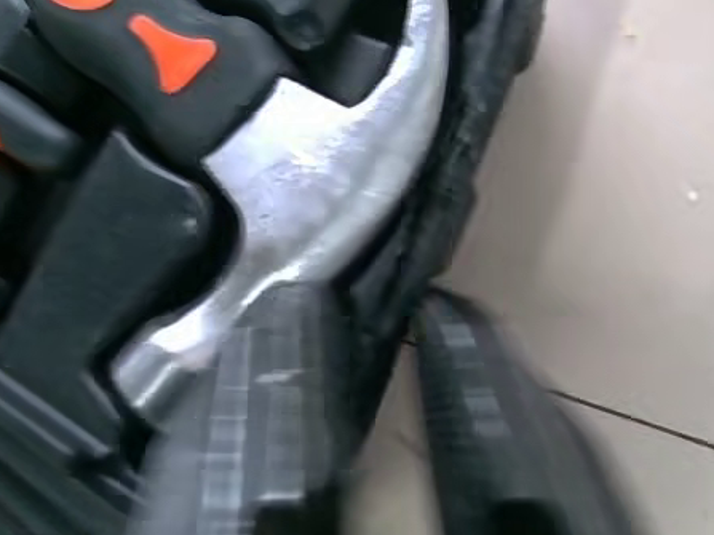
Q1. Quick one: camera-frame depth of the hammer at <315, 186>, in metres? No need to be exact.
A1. Roughly 0.09 metres.

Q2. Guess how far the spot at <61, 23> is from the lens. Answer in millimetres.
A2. Roughly 111 millimetres.

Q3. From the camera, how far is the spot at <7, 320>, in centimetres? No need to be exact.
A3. Roughly 11 centimetres.

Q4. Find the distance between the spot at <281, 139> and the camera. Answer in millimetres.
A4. Roughly 100 millimetres.

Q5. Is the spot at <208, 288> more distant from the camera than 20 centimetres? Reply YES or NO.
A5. NO.

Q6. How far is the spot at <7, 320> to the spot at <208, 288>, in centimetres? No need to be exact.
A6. Roughly 4 centimetres.

